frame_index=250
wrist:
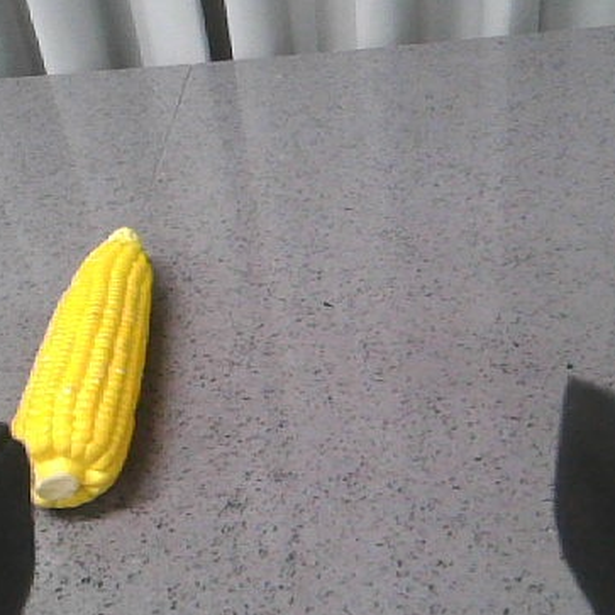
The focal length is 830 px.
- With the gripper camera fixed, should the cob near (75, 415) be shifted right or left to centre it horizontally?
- right
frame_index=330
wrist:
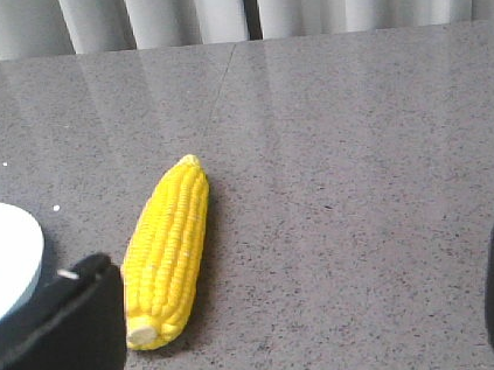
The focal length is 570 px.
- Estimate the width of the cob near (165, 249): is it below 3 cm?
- no
